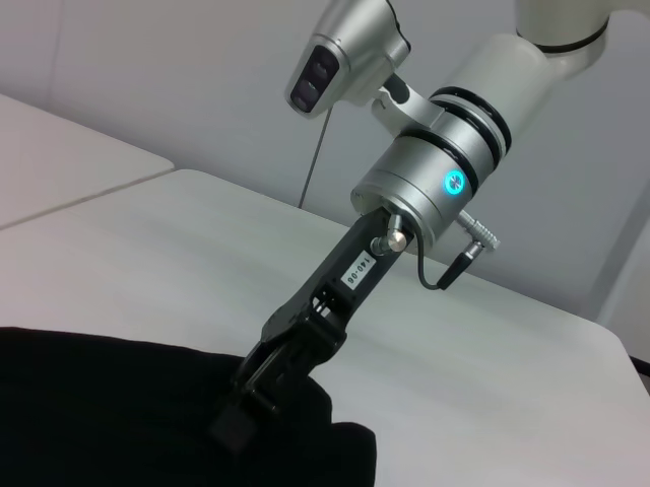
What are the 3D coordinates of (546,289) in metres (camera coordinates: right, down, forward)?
(0.289, 0.054, 0.786)

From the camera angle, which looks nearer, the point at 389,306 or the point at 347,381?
the point at 347,381

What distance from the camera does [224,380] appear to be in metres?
0.387

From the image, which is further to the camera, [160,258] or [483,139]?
[160,258]

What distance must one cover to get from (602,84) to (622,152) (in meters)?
0.082

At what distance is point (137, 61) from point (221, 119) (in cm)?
13.4

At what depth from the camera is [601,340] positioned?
0.697 m

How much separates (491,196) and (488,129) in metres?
0.421

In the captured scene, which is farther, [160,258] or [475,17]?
[475,17]

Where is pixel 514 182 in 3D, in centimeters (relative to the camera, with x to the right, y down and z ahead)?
(23.9, -7.9, 75.8)

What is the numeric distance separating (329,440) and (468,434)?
0.415 feet

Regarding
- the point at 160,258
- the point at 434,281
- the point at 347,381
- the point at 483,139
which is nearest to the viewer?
the point at 483,139

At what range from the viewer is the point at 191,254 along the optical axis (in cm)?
57.5

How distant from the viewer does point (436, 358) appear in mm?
533

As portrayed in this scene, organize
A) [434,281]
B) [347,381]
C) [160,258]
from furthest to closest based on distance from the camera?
[434,281] → [160,258] → [347,381]

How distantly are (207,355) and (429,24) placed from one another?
0.505 meters

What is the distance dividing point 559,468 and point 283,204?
473 mm

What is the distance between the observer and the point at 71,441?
30.8 cm

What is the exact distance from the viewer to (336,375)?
1.502 feet

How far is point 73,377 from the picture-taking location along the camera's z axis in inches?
13.90

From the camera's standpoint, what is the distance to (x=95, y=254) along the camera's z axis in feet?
1.706

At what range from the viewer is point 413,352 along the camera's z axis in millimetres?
531

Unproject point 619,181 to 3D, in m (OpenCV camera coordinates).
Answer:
(0.352, -0.078, 0.732)
